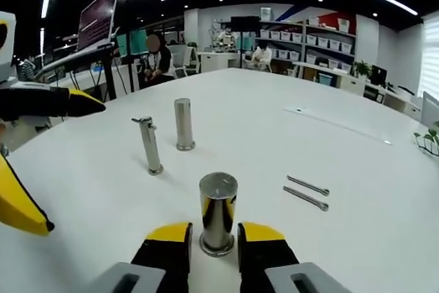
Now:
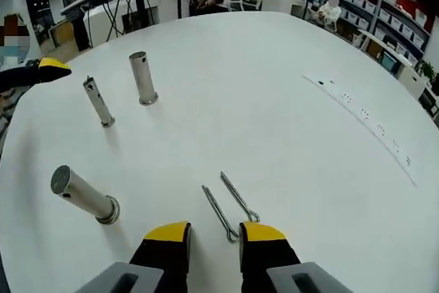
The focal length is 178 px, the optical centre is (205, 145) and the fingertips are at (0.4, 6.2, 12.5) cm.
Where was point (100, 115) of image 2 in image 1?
[150, 161]
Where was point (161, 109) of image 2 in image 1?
[203, 152]
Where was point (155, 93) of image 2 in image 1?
[190, 140]
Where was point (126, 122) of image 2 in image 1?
[176, 167]
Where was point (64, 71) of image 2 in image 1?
[98, 106]
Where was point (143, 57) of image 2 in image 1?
[186, 102]
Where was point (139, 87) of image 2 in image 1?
[179, 133]
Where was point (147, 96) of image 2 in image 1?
[188, 141]
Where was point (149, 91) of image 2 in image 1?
[189, 136]
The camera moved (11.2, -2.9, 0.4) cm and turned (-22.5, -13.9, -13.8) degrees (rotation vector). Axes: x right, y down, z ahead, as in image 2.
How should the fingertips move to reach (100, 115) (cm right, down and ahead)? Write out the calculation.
Same point in image 1: (150, 161)
Lens distortion: too large to triangulate
Depth by eye ≈ 17.5 cm
Right of the camera ≈ -11.9 cm
Down from the camera ≈ -3.4 cm
Offset = (right, down, depth) - fingertips = (-11.9, -3.4, 17.5) - (0.4, 6.2, 12.5) = (-12.3, -9.6, 5.0) cm
Between the fingers? no
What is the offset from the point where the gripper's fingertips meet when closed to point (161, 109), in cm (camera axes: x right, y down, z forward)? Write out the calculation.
Same point in image 1: (203, 152)
Lens distortion: small
Without the rotation = (203, 152) rotated by (22.5, 13.9, 13.8) degrees = (256, 84)
Disparity in x = 256 - 161 = 95 px
Pixels from centre = 256 - 205 = 51 px
Depth = (focal length × move right - pixels from centre × move ahead) / disparity = (178 × 11.2 - 51 × 0.4) / 95 = (1993.6 - 20.4) / 95 = 1973.2 / 95 = 20.8 cm
Right of the camera ≈ -5.3 cm
Down from the camera ≈ -4.3 cm
Offset = (right, down, depth) - fingertips = (-5.3, -4.3, 20.8) - (0.4, 6.2, 12.5) = (-5.7, -10.5, 8.3) cm
Between the fingers? no
